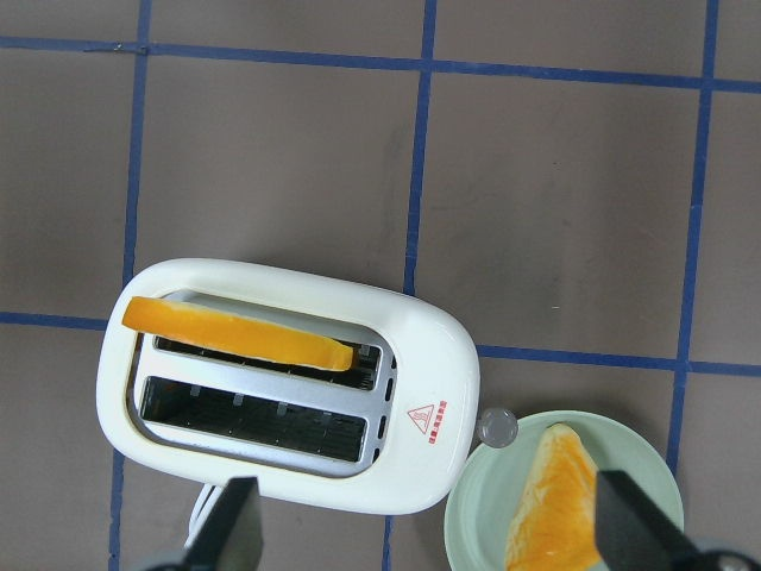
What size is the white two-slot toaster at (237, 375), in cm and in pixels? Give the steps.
Physical size: about 21.7 cm
Edge pixels: (103, 349), (474, 421)
Apparent size = sqrt((474 - 103)^2 + (421 - 349)^2) = 378 px
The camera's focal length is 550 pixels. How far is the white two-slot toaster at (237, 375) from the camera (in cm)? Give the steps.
Distance from the camera = focal length * physical size / apparent size = 550 * 21.7 / 378 = 31.6 cm
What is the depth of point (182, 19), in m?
0.466
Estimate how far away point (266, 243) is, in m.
0.473
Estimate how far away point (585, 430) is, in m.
0.464
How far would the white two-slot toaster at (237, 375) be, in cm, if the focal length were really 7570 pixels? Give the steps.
Distance from the camera = focal length * physical size / apparent size = 7570 * 21.7 / 378 = 434.6 cm
